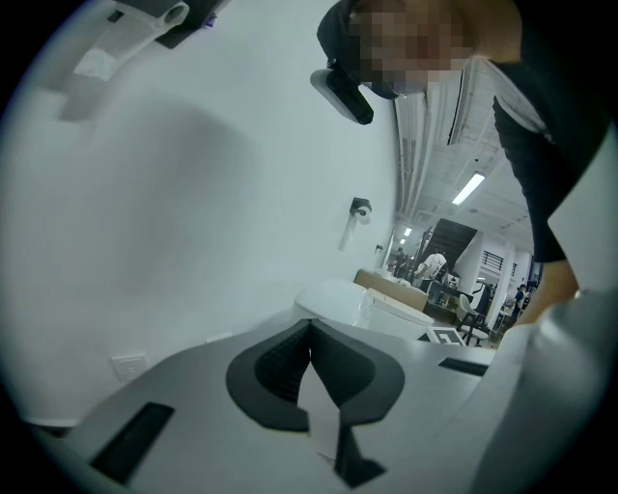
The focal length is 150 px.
The photo places the spot at 295,117 at a depth of 34.9 cm.
The actual distance between the spot at 306,138 and the spot at 276,277 is close to 48.2 cm.
Measured in 3D, the distance from the spot at 183,262 to the spot at 411,136 is 256.5 cm.
The distance from the camera to the spot at 276,277 comes out to 50.5 cm.
From the viewpoint of this photo, the spot at 183,262 is 24.8 cm away.
As for the spot at 422,178 and the spot at 411,136, the farther away is the spot at 422,178.
The spot at 306,138 has a depth from the camera of 41.3 cm.
From the lens, the spot at 258,260 is about 41.5 cm away.
